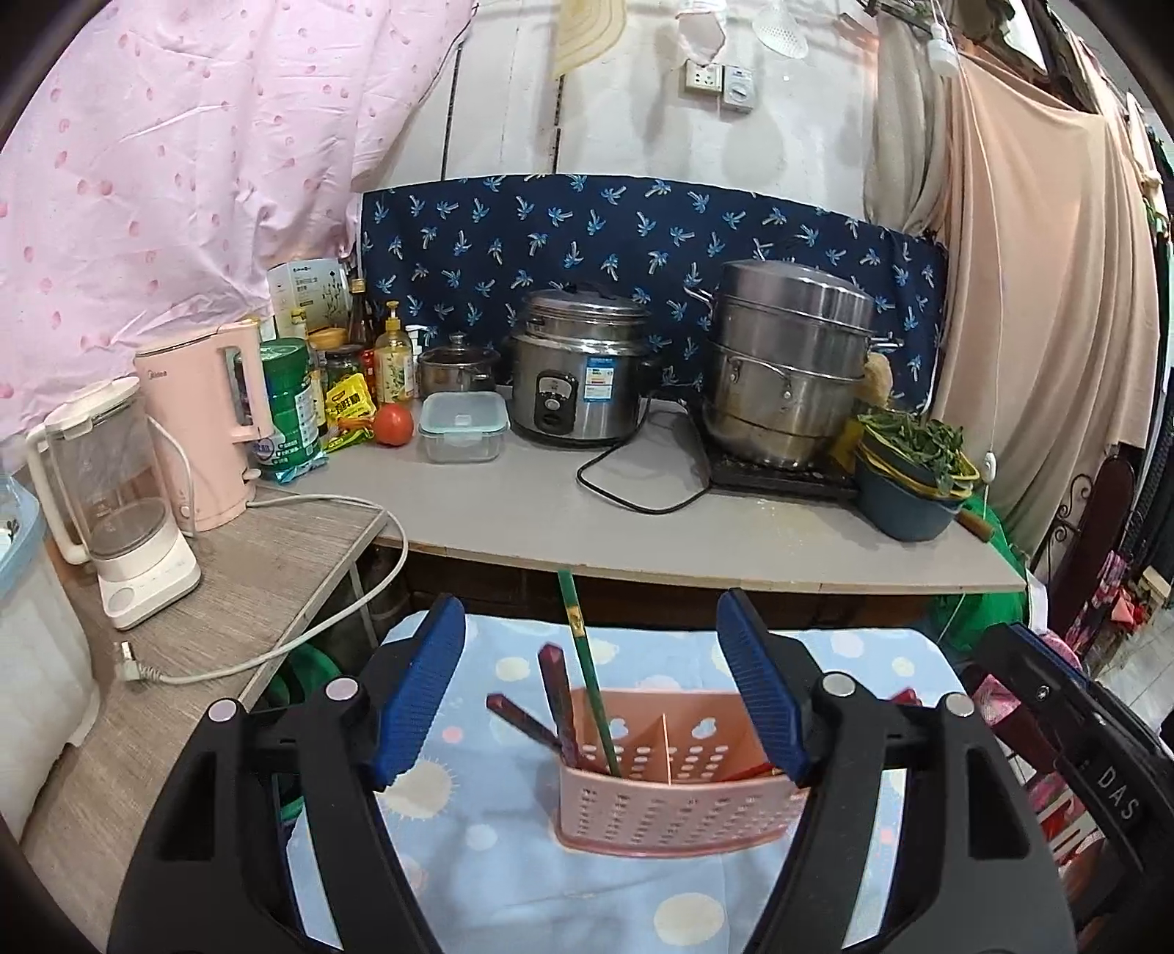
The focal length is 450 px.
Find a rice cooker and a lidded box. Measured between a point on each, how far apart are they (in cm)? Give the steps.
Rice cooker: pixel (580, 382), depth ≈ 72.8 cm
Lidded box: pixel (463, 426), depth ≈ 68.7 cm
Gap in the image plane ≈ 19.8 cm
Depth gap = 72.8 - 68.7 = 4.1 cm
Total distance = √(gap in the image plane² + depth gap²) = √(19.8² + 4.1²) = 20.2 cm
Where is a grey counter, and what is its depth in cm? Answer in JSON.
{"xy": [558, 514], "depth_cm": 60.8}
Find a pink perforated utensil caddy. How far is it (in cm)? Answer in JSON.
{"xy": [676, 808], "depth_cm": 20.1}
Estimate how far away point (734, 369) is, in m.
0.667
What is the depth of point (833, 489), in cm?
68.6
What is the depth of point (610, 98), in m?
0.806
